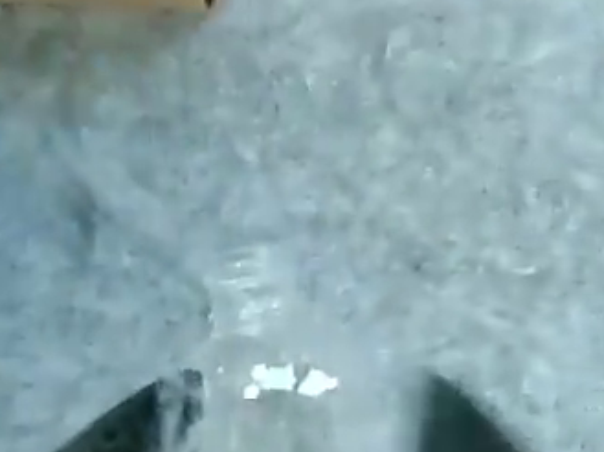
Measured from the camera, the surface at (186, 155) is 191 millimetres away.
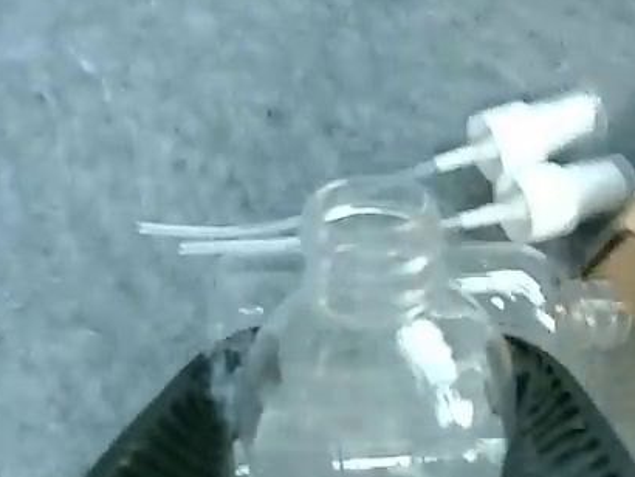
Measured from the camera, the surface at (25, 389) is 207 millimetres away.
